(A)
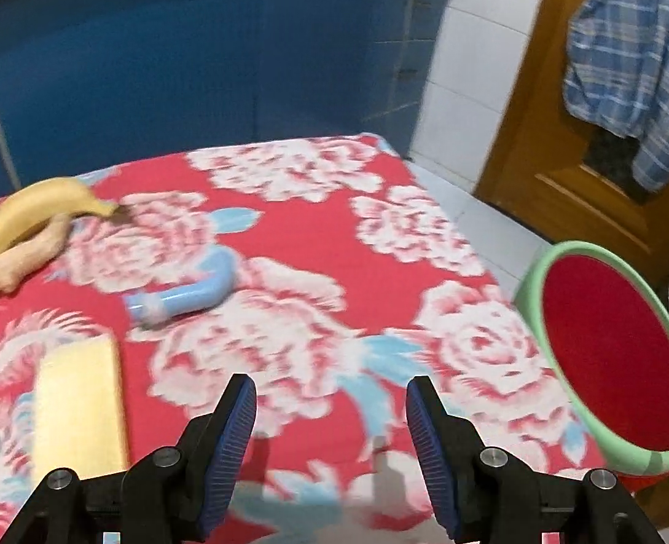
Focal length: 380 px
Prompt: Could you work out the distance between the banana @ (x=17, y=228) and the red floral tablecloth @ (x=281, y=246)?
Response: About 22.2 centimetres.

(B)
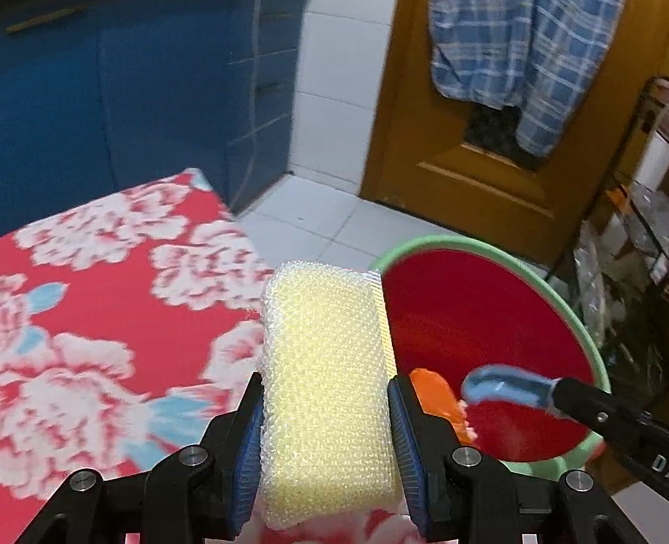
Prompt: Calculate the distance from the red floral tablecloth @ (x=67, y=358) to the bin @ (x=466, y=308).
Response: About 39.0 centimetres.

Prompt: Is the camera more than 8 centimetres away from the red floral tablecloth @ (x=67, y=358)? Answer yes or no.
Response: Yes.

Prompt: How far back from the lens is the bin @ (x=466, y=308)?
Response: About 41.3 centimetres.

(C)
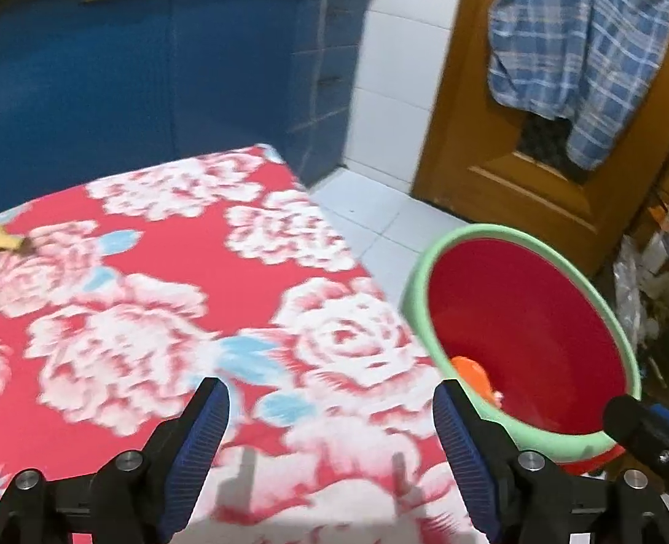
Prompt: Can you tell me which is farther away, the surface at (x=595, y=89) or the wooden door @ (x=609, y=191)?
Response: The wooden door @ (x=609, y=191).

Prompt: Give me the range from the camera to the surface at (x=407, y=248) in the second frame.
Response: About 34.2 centimetres.

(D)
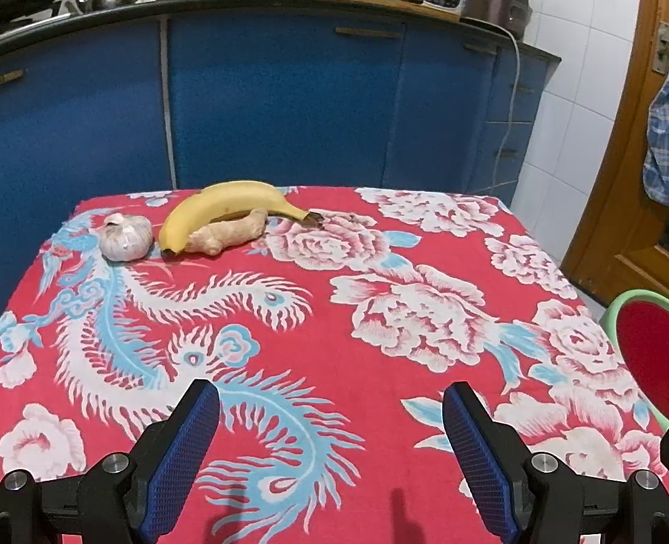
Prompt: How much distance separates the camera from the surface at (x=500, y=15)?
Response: About 95.6 centimetres.

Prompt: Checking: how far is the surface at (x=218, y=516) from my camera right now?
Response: About 15.9 centimetres.

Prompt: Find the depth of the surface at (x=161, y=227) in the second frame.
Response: About 30.6 centimetres.

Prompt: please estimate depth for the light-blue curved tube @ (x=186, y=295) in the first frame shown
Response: About 20.8 centimetres.

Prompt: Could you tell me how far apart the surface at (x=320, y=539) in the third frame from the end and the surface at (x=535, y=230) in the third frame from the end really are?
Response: About 127.6 centimetres.

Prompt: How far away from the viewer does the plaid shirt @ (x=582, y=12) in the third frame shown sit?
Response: About 64.9 centimetres.

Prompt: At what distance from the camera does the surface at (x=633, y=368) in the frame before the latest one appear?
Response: About 26.9 centimetres.

